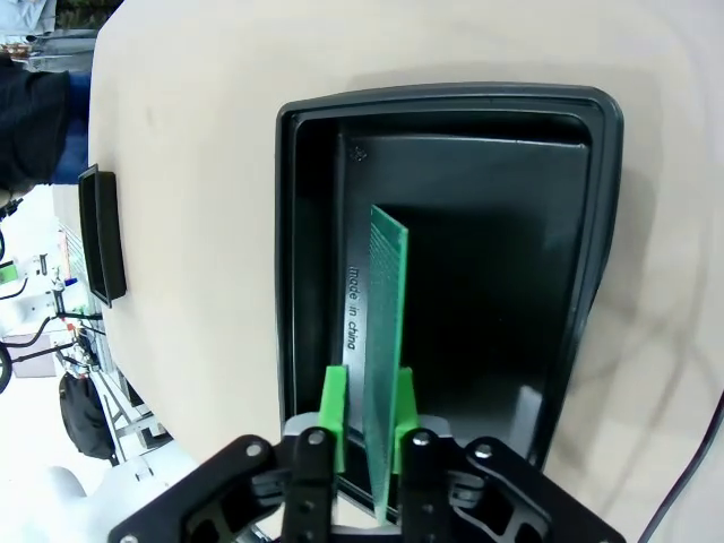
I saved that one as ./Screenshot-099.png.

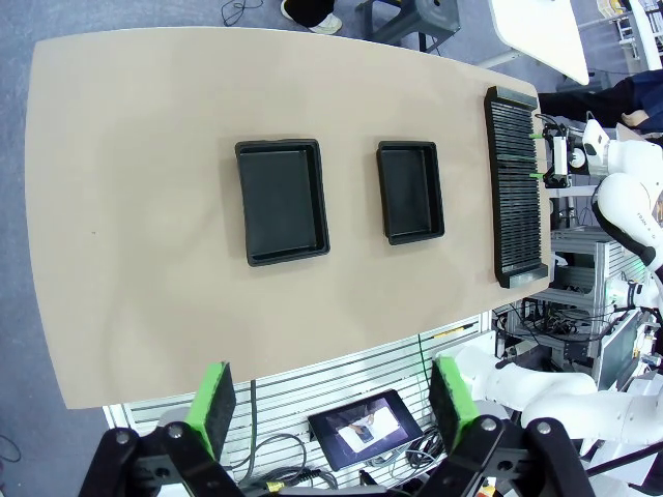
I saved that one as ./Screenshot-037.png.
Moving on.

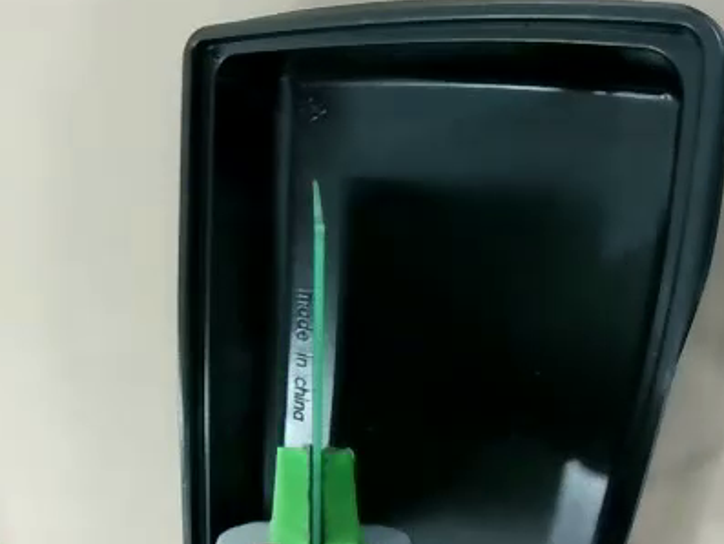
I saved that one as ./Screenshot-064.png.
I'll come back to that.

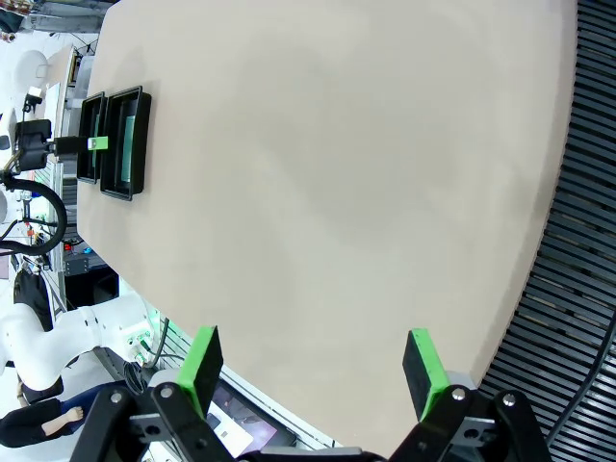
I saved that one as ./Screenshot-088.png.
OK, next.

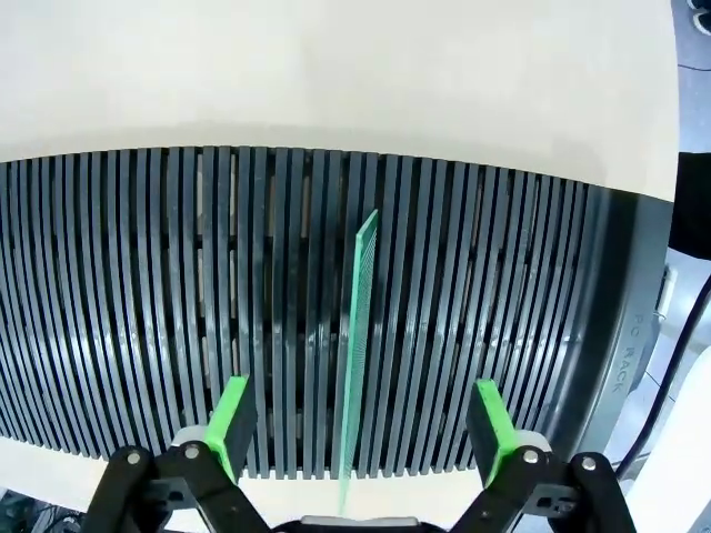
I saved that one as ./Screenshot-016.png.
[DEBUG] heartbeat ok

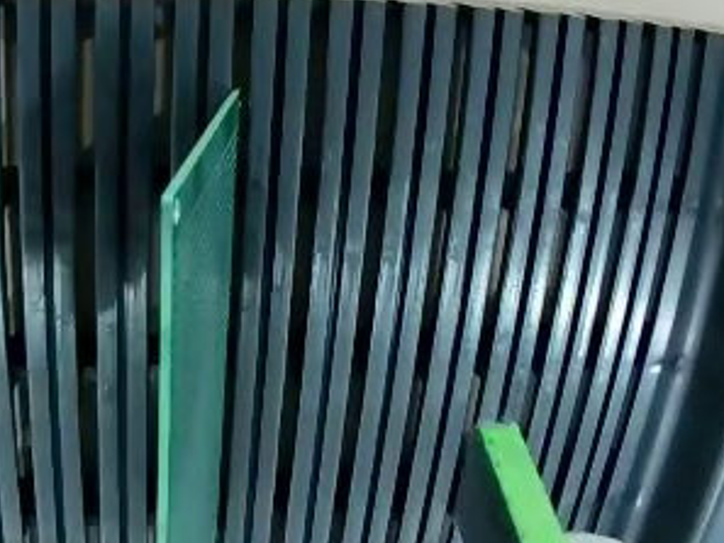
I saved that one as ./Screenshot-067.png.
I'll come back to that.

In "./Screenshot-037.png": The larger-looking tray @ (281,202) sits six hundred one millimetres from the camera.
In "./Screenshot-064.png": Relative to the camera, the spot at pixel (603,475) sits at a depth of one hundred forty-eight millimetres.
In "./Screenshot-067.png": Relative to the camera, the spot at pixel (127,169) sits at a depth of one hundred seventy-five millimetres.
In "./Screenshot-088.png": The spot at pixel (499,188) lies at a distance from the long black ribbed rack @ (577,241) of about seventy-six millimetres.
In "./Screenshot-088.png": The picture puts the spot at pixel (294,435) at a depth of five hundred eighty-four millimetres.
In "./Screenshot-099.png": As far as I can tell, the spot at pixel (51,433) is two thousand one hundred seventy millimetres from the camera.
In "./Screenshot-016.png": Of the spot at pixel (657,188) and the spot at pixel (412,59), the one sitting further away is the spot at pixel (657,188).
